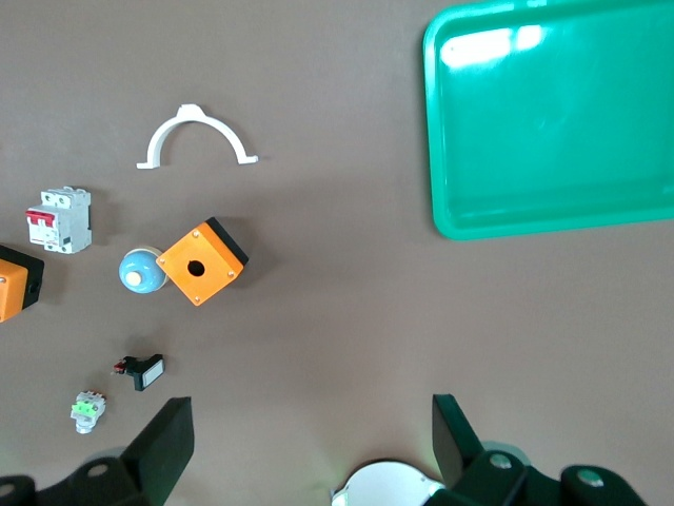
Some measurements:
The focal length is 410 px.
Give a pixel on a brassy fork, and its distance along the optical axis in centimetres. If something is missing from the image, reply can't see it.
can't see it
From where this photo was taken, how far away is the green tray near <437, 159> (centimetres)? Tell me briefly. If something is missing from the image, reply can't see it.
About 48.1 cm.
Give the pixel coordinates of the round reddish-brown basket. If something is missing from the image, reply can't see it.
can't see it
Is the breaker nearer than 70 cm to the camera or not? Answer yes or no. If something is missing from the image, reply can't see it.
Yes
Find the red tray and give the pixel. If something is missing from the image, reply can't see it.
can't see it
